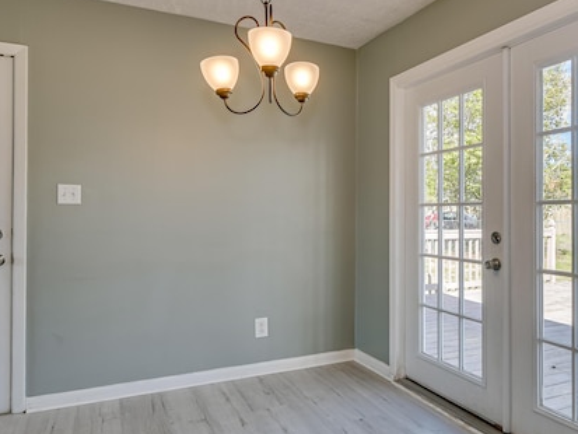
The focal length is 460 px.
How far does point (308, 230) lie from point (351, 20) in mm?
1523

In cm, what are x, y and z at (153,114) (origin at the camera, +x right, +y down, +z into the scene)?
(-86, -67, 309)

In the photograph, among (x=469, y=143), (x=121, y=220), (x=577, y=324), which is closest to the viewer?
(x=577, y=324)

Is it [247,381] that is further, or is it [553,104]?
[247,381]

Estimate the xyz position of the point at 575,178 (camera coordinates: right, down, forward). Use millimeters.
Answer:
(1281, -171, 1921)

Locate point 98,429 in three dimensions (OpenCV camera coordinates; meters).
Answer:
(-1.01, 1.14, 2.66)

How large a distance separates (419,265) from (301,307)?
3.17 feet

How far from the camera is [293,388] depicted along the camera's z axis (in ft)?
10.2

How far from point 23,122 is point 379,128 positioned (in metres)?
2.25

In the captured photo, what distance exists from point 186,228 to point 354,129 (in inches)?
58.5

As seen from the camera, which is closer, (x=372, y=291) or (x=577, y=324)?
(x=577, y=324)

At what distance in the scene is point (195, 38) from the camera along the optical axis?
124 inches

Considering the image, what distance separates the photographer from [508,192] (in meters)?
2.26

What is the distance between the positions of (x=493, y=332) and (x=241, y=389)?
1.65 meters

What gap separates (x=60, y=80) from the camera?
292 centimetres

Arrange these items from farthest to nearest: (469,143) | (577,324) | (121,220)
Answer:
1. (121,220)
2. (469,143)
3. (577,324)

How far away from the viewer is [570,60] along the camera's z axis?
194cm

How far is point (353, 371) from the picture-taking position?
3.37 m

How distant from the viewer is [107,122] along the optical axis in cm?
301

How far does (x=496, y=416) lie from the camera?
2381 mm

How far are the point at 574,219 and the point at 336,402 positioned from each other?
175cm

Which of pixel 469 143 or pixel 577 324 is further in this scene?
pixel 469 143

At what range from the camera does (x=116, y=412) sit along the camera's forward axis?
287cm
